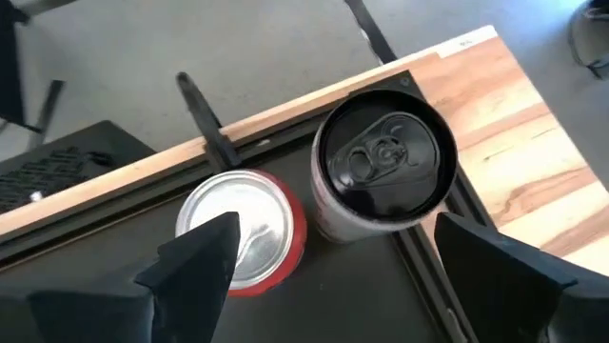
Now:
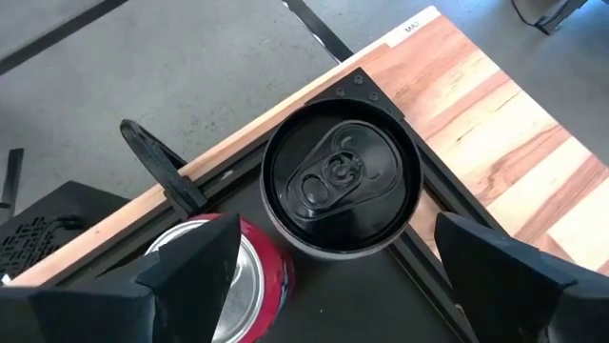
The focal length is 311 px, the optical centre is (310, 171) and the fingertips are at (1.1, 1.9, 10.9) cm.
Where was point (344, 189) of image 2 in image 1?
[385, 169]
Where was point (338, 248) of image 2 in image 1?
[371, 216]
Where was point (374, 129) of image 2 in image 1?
[422, 124]
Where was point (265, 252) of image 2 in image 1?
[297, 213]
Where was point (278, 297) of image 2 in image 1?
[297, 257]
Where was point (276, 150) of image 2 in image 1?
[333, 122]
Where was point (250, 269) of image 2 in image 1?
[281, 222]
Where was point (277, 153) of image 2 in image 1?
[333, 126]
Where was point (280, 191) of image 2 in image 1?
[329, 158]
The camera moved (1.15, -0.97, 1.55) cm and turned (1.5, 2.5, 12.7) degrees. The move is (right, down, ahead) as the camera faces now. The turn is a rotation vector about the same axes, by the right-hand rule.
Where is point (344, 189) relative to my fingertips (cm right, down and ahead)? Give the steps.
Same point in image 1: (385, 169)
Lens distortion: small
Without the rotation = (385, 169) rotated by (-1.5, -2.5, -12.7) degrees = (370, 162)
Parallax in y = 162 - 189 = -27 px
Pixels from centre = 162 - 171 = -9 px
Depth = (focal length × move down - pixels from centre × move ahead) / parallax = (311 × (-0.97) - (-9) × 1.55) / (-27) = (-301.67 - (-13.95)) / (-27) = -287.72 / (-27) = 10.7 cm
Right of the camera = (x - centre x) × depth / focal length = (344 - 310) × 10.7 / 311 = 1.2 cm
Down from the camera = (y - centre y) × depth / focal length = (189 - 171) × 10.7 / 311 = 0.6 cm
From the fingertips = (right, down, depth) - fingertips = (1.2, 0.6, 10.7) - (1.1, 1.9, 10.9) = (0.1, -1.3, -0.2) cm
Between the fingers? maybe
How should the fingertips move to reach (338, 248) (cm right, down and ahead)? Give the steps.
Same point in image 1: (371, 216)
Lens distortion: small
Without the rotation = (371, 216) rotated by (-1.5, -2.5, -12.7) degrees = (367, 211)
Parallax in y = 211 - 248 = -37 px
Pixels from centre = 211 - 171 = 40 px
Depth = (focal length × move down - pixels from centre × move ahead) / parallax = (311 × (-0.97) - 40 × 1.55) / (-37) = (-301.67 - 62) / (-37) = -363.67 / (-37) = 9.8 cm
Right of the camera = (x - centre x) × depth / focal length = (338 - 310) × 9.8 / 311 = 0.9 cm
Down from the camera = (y - centre y) × depth / focal length = (248 - 171) × 9.8 / 311 = 2.4 cm
From the fingertips = (right, down, depth) - fingertips = (0.9, 2.4, 9.8) - (1.1, 1.9, 10.9) = (-0.2, 0.5, -1.1) cm
Between the fingers? yes
